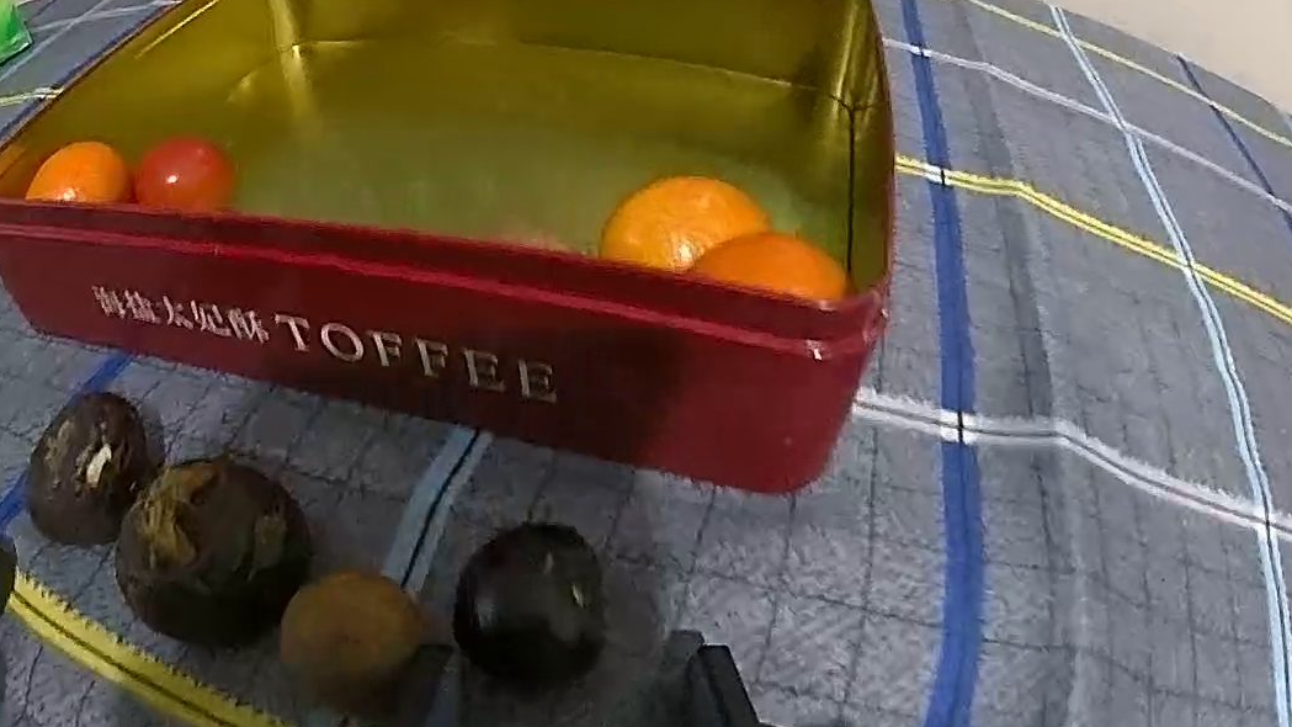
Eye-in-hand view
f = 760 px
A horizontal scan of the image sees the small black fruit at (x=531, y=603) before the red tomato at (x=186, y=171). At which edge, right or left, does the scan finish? left
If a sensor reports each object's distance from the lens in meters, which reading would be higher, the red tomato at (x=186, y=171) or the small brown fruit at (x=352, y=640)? the red tomato
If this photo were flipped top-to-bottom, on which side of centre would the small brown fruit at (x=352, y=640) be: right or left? left
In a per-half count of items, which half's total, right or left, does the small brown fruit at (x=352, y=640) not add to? right
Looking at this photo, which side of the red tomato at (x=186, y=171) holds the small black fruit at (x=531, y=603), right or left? right
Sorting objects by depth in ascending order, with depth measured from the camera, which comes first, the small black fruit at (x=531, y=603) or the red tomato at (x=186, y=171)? the small black fruit
